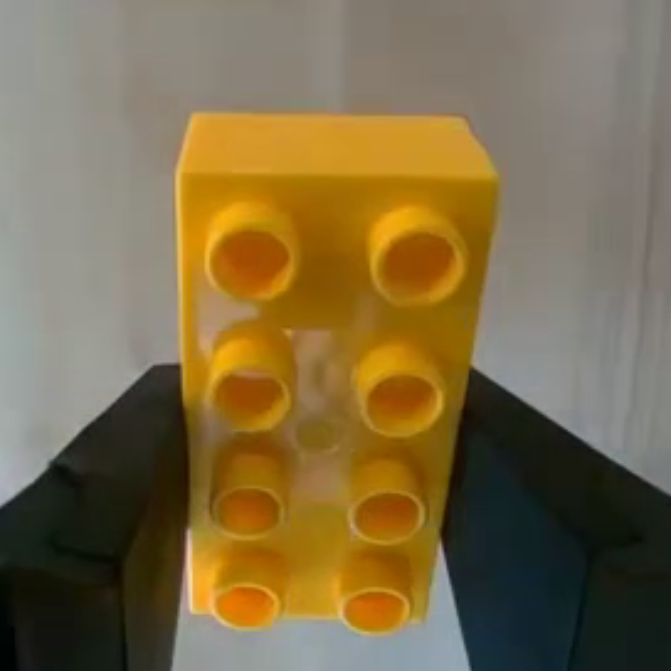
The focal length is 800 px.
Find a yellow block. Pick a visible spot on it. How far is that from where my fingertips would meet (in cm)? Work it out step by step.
Where the fingertips would meet: at (312, 409), depth ≈ 11.0 cm
Yellow block: at (334, 203), depth ≈ 7.8 cm
Forward = object depth − fingertip depth = 7.8 − 11.0 = -3.2 cm
Right of the fingertips ≈ -0.1 cm
Down from the fingertips ≈ -2.5 cm
Straight-line distance = √(forward² + right² + down²) = √((-3.2)² + (-0.1)² + (-2.5)²) = 4.1 cm
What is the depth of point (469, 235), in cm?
7.9
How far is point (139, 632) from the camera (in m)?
0.068
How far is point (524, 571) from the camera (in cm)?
7.4
